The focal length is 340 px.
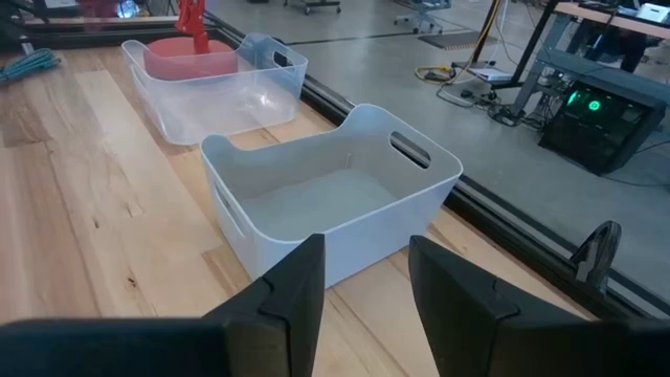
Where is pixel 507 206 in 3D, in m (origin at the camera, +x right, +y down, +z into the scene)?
(0.982, 0.096, 1.926)

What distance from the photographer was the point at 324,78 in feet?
10.29

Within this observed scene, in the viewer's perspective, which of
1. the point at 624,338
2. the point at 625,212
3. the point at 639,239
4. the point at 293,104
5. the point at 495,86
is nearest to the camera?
the point at 624,338

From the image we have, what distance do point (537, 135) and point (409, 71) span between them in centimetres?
143.4

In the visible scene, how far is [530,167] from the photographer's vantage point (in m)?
2.35

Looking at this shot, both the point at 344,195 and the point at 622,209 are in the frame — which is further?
the point at 622,209

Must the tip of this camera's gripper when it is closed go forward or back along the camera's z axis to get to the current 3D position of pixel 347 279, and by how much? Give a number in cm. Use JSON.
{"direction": "forward", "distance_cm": 17.4}

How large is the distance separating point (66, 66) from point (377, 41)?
4244 mm

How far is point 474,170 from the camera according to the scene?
7.280 feet

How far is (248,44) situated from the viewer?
522 mm

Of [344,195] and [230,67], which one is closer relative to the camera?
[344,195]

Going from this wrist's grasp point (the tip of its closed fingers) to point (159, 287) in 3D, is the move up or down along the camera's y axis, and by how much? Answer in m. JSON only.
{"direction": "down", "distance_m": 0.055}

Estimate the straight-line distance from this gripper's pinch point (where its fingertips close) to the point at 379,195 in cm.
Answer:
26.9

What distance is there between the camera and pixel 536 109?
296.1 centimetres

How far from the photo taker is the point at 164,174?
0.35 metres

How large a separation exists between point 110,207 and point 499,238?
1.215 ft

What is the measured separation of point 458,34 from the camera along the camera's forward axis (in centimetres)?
488.2

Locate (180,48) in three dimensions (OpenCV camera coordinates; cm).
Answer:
(-26.5, -24.1, 57.4)

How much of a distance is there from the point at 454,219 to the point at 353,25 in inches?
193.08

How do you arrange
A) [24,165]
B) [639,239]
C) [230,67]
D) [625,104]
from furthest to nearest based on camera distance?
[625,104] > [639,239] > [230,67] > [24,165]

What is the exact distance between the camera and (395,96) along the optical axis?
300.5 cm

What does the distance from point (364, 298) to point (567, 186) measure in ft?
8.03

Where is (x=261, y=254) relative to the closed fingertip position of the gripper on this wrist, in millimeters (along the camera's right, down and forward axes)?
(-58, 23, 106)

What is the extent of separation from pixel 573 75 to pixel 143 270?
3.03 meters

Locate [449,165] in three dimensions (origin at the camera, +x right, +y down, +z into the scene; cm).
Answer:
(10.4, -2.2, 30.9)

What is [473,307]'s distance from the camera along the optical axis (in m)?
0.07

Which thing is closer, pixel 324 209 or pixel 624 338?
pixel 624 338
